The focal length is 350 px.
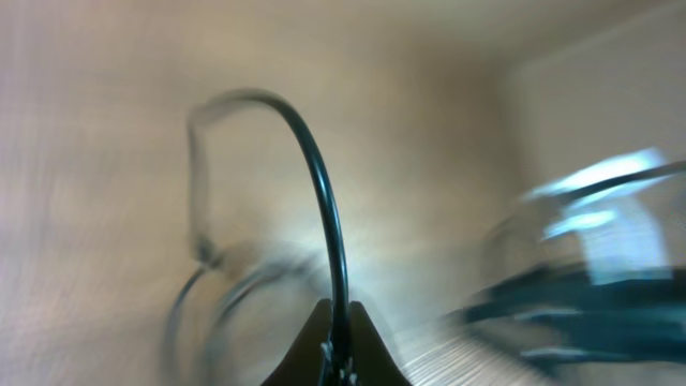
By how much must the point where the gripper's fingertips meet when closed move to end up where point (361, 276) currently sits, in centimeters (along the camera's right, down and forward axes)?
(2.1, 5.8, 29.5)

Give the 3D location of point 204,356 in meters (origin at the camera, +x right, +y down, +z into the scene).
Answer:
(-0.104, 0.122, 0.259)

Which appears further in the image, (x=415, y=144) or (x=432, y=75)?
(x=432, y=75)

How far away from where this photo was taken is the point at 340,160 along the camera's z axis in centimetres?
41.5

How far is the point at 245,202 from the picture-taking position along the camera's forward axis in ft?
1.036

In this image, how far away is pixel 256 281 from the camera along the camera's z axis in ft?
0.993

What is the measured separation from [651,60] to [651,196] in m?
0.277

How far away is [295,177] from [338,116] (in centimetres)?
11.4

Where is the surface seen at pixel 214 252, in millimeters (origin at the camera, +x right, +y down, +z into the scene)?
(-106, 48, 285)

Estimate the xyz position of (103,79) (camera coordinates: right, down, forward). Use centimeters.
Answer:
(-18.1, -8.6, 26.0)

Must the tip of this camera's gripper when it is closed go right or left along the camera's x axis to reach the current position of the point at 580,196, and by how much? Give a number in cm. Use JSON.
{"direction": "right", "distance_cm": 16.8}

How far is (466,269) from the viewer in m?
0.550

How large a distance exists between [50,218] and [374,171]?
1.080 ft

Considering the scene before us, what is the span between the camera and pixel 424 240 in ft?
1.613

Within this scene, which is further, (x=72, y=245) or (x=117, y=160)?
(x=117, y=160)

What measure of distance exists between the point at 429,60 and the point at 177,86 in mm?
490

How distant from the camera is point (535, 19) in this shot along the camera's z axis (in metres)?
0.678

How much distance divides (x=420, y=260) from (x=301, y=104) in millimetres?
256

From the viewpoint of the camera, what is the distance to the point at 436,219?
526mm

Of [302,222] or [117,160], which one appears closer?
[117,160]

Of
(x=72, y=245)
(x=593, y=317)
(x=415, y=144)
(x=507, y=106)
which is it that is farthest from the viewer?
(x=507, y=106)

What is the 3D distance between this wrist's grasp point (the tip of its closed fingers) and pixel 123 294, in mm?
207

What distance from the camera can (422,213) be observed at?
0.505 metres

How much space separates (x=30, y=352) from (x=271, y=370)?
162 millimetres

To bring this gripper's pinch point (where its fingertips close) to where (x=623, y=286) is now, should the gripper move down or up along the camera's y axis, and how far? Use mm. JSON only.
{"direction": "down", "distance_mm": 20}

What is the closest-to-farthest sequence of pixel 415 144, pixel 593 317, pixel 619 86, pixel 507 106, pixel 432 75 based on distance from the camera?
pixel 593 317 → pixel 415 144 → pixel 432 75 → pixel 619 86 → pixel 507 106

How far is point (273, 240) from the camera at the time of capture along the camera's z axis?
1.066 feet
